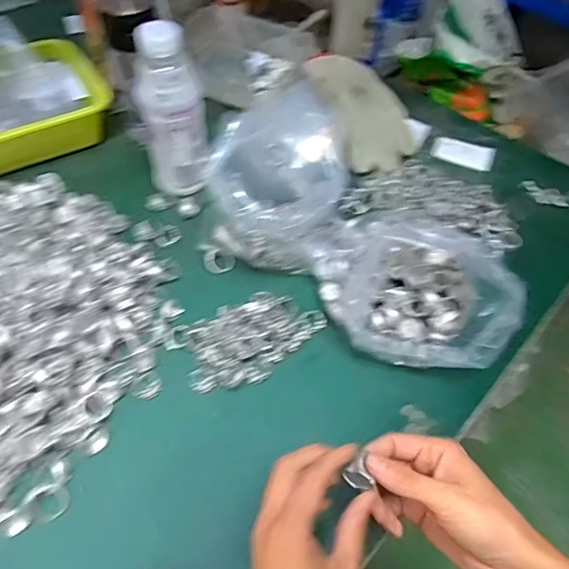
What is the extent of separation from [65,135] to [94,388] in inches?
14.14

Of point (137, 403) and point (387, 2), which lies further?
point (387, 2)

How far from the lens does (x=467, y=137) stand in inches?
28.40

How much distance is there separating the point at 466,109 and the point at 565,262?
98.0 centimetres

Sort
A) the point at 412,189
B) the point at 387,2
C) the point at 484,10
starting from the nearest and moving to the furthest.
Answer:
the point at 412,189 → the point at 484,10 → the point at 387,2

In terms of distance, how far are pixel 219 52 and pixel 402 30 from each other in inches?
51.99

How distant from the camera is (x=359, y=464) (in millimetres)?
319

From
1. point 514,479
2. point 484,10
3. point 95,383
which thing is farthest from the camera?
point 484,10

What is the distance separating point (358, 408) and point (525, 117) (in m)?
1.56

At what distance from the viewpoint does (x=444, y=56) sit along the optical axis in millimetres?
1406

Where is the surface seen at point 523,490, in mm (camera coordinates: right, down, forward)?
(586, 505, 1197)

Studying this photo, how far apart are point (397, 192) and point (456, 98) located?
101.0cm

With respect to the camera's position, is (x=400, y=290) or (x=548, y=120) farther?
(x=548, y=120)

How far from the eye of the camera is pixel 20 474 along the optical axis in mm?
402

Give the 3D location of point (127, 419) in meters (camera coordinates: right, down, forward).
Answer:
(-0.141, 0.122, 0.439)

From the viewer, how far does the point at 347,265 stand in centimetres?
50.2

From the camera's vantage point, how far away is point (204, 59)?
84.2 centimetres

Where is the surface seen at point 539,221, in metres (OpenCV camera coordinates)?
(0.329, -0.081, 0.630)

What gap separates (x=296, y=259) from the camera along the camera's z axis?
1.795ft

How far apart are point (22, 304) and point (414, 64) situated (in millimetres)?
1371

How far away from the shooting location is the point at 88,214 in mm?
551

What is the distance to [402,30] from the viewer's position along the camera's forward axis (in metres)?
1.88

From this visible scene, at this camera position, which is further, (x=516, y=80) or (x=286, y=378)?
(x=516, y=80)
